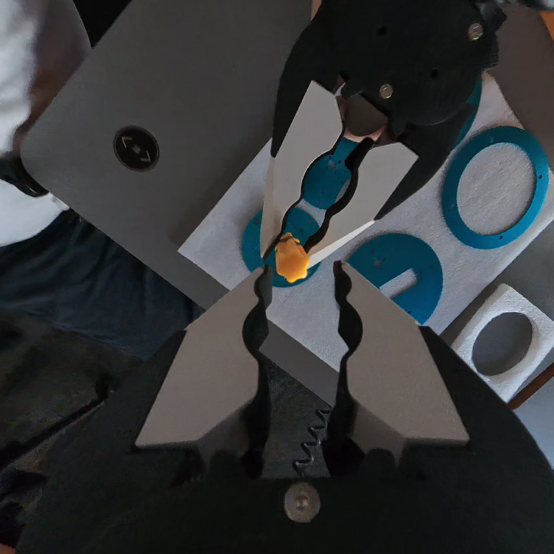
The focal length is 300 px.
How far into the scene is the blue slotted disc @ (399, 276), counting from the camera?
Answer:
312 mm
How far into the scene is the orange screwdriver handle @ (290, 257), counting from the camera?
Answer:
154 mm
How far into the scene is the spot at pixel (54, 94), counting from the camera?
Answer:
285 mm
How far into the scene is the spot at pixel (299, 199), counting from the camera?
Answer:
176 mm
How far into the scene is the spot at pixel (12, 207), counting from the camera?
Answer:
304 mm
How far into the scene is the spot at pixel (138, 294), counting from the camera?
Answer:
449 mm
